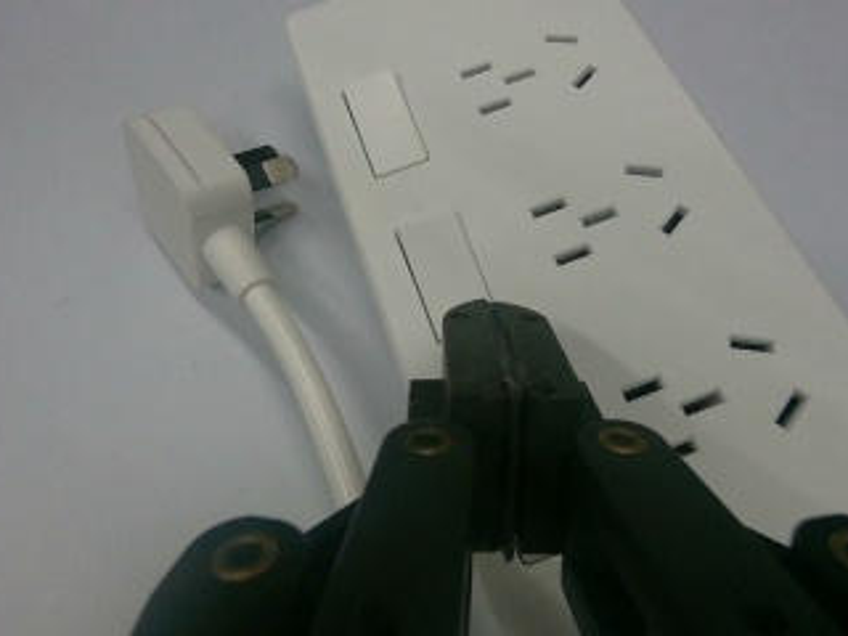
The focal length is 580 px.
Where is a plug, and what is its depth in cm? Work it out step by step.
Location: (194, 181)
Opposite edges: (144, 114), (246, 229)
Span in pixels = √((246 - 144)² + (229 - 114)²) = 154 px
True span ≈ 3.6 cm
Depth = focal length × true span / span in pixels = 580 × 3.6 / 154 = 13.6 cm
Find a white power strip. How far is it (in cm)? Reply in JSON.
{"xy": [547, 192], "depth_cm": 12.8}
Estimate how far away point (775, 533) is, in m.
0.093
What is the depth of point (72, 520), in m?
0.136
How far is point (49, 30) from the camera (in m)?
0.207
